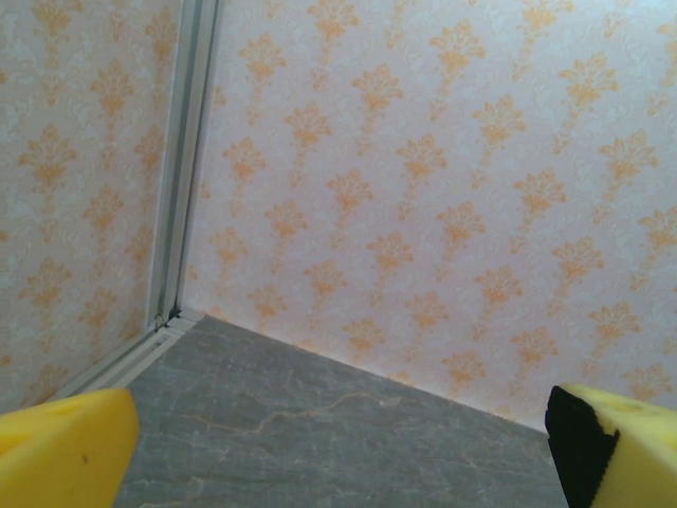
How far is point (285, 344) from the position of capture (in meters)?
0.57

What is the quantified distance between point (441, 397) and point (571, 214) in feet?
0.92

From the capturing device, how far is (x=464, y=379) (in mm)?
564

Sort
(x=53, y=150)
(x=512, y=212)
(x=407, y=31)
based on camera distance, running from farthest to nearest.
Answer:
(x=512, y=212) → (x=407, y=31) → (x=53, y=150)

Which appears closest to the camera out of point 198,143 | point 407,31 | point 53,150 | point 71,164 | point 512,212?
point 53,150

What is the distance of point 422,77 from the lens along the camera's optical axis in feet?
1.55

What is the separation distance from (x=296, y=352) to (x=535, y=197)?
358 mm

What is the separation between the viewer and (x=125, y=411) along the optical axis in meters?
0.09

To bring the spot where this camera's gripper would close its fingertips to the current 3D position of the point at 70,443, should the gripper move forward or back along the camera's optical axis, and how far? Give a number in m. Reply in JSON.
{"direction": "back", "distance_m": 0.018}

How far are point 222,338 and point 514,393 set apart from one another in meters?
0.40

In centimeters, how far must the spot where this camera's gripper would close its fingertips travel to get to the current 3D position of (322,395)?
42.3

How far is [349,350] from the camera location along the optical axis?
58.7cm

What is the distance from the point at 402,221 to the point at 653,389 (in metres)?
0.38

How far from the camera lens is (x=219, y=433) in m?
0.41

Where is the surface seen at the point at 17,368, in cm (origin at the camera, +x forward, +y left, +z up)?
(39.5, 30.3, -10.9)

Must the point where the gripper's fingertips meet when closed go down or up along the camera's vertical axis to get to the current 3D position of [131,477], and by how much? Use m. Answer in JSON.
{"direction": "down", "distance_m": 0.150}

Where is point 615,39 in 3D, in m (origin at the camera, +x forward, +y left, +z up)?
(0.426, -0.291, 0.222)

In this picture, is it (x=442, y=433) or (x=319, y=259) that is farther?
(x=319, y=259)

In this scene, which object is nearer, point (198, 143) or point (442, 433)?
point (442, 433)

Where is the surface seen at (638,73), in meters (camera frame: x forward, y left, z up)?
(0.430, -0.318, 0.189)

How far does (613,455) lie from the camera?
7.0 cm

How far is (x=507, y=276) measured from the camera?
0.52 m

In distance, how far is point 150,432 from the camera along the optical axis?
1.268ft

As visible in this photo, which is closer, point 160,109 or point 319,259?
point 160,109

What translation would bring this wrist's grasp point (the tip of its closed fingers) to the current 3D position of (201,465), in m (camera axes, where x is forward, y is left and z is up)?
(0.275, 0.119, -0.153)

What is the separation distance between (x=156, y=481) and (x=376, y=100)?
44.6cm

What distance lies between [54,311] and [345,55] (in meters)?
0.42
